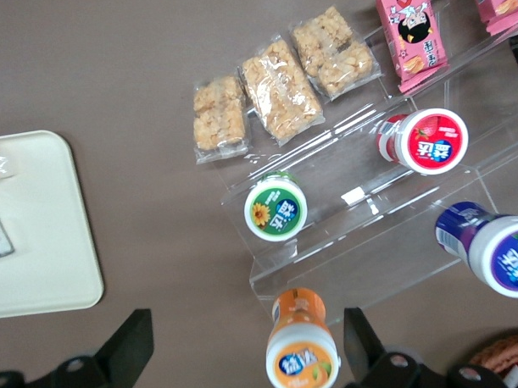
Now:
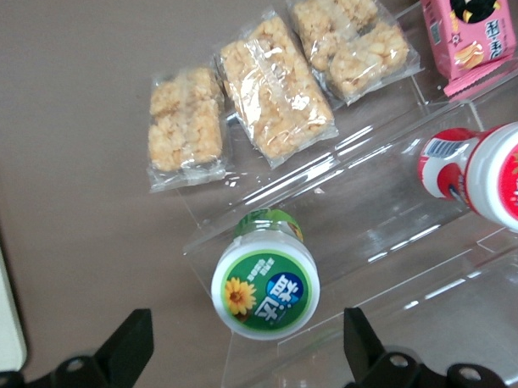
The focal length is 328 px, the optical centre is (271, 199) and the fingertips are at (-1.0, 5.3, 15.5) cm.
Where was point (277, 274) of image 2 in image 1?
[282, 200]
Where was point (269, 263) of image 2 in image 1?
[277, 194]
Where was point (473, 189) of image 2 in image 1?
[397, 150]
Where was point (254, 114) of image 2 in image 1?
[267, 109]
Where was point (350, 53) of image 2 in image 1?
[332, 65]
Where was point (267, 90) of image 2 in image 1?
[275, 91]
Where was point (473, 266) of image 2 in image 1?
[406, 200]
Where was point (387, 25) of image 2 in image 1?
[357, 44]
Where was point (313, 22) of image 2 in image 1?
[307, 42]
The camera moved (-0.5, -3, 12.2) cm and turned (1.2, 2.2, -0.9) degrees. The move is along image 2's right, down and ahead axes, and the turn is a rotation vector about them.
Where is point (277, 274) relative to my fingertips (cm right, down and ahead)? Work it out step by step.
In image 1: (282, 200)
Lens distortion: small
Without the rotation = (282, 200) rotated by (-1.2, -2.2, 0.9) degrees = (269, 207)
Shift in y = 207 - 274 = -67 px
Pixels from centre = 207 - 199 = 8 px
Depth = (focal length * move down - pixels from centre * move ahead) / shift = (328 * (-3) - 8 * 12.2) / (-67) = (-984 - 97.6) / (-67) = -1081.6 / (-67) = 16.1 cm
Right of the camera = (x - centre x) * depth / focal length = (277 - 271) * 16.1 / 328 = 0.3 cm
Down from the camera = (y - centre y) * depth / focal length = (274 - 199) * 16.1 / 328 = 3.7 cm
Offset = (right, down, depth) - fingertips = (0.3, 3.7, 16.1) - (-1.0, 5.3, 15.5) = (1.3, -1.6, 0.6) cm
If I closed now, would that point be between the fingertips? maybe
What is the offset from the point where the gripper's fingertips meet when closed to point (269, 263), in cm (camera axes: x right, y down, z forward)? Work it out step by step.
In image 1: (277, 194)
Lens distortion: small
Without the rotation = (277, 194) rotated by (-1.2, -2.2, 0.9) degrees = (264, 201)
Shift in y = 201 - 263 = -62 px
Pixels from centre = 201 - 199 = 2 px
Depth = (focal length * move down - pixels from centre * move ahead) / shift = (328 * (-3) - 2 * 12.2) / (-62) = (-984 - 24.4) / (-62) = -1008.4 / (-62) = 16.3 cm
Right of the camera = (x - centre x) * depth / focal length = (269 - 271) * 16.3 / 328 = -0.1 cm
Down from the camera = (y - centre y) * depth / focal length = (263 - 199) * 16.3 / 328 = 3.2 cm
Offset = (right, down, depth) - fingertips = (-0.1, 3.2, 16.3) - (-1.0, 5.3, 15.5) = (0.9, -2.1, 0.8) cm
If I closed now, would that point be between the fingertips? no
